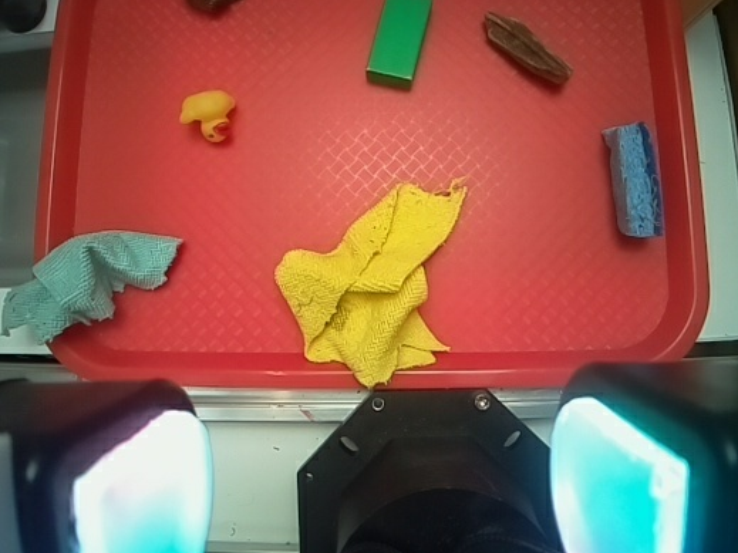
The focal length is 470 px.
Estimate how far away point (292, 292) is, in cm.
27.4
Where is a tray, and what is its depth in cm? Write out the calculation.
Location: (87, 63)
Opposite edges: (42, 154), (696, 149)
Span in the image = √((696 - 42)² + (154 - 149)²) = 654 px
True span ≈ 41.1 cm
Distance from the camera = focal length · true span / span in the image = 470 · 41.1 / 654 = 29.5 cm
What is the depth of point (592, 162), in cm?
29.2
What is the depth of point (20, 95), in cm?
33.4
